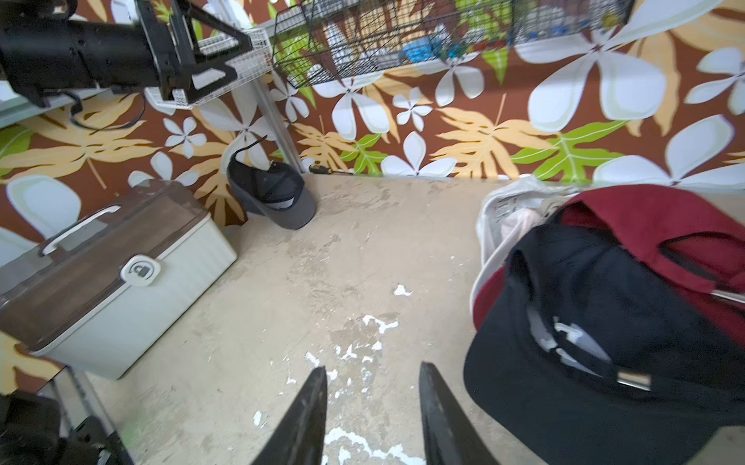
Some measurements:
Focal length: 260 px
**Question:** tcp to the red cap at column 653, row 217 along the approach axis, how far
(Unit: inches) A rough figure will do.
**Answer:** The red cap at column 653, row 217 is 7 in ahead.

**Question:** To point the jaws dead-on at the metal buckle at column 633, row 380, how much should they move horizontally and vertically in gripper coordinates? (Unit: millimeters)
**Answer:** Move 235 mm to the right and 129 mm down.

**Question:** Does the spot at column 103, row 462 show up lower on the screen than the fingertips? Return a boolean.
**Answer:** True.

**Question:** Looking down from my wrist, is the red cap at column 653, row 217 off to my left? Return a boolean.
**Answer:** false

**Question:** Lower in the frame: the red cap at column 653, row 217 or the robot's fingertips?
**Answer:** In the frame, the robot's fingertips appear lower than the red cap at column 653, row 217.

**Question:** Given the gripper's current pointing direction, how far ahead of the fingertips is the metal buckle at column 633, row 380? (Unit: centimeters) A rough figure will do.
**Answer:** I'd say 9 cm.

